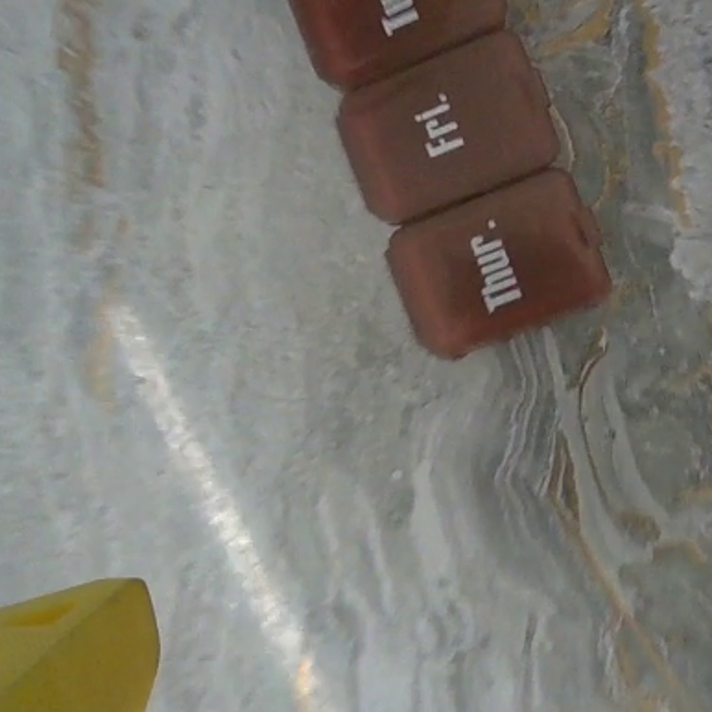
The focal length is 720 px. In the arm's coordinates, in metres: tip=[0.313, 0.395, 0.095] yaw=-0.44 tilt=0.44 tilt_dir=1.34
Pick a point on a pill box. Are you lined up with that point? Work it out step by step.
Pill box: pixel (449, 141)
Going straight down, the gripper lands at: (468, 482)
Offset right in the image ≈ -0.001 m
Offset up in the image ≈ 0.072 m
Image right, in the arm's axes = (cos(yaw), sin(yaw)) = (cos(-0.44), sin(-0.44)) = (0.905, -0.426)
Image up, in the arm's axes = (-sin(yaw), cos(yaw)) = (0.426, 0.905)
Move = offset right × image right + offset up × image up = -0.001 × (0.905, -0.426) + 0.072 × (0.426, 0.905) = (0.030, 0.066) m
Target = tip + move = (0.313, 0.395) + (0.030, 0.066) = (0.343, 0.461) m
Distance to move = √(0.030² + 0.066²) = 0.072 m
Lined up (within 0.02 m)? 0.072 ≥ 0.02, so no
